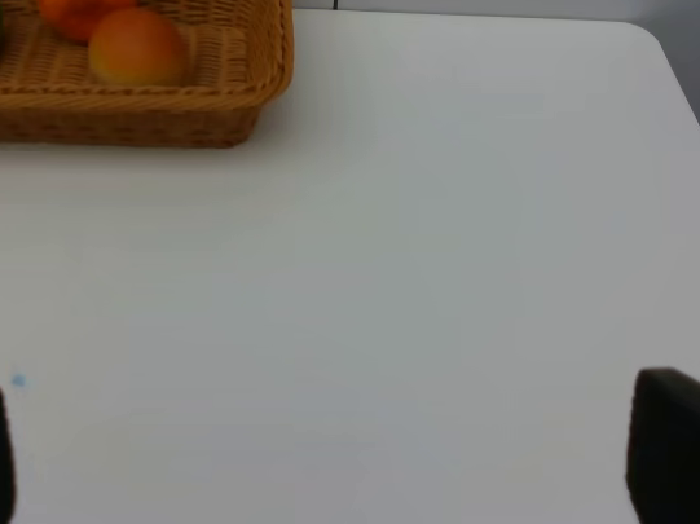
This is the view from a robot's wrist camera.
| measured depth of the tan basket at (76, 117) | 19.5 inches |
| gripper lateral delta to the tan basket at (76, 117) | left by 5.1 inches |
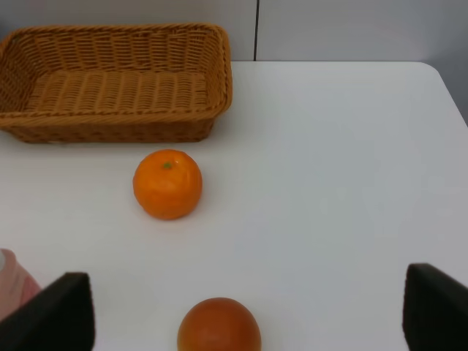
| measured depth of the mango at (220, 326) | 12.8 inches |
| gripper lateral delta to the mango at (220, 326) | left by 0.3 inches |
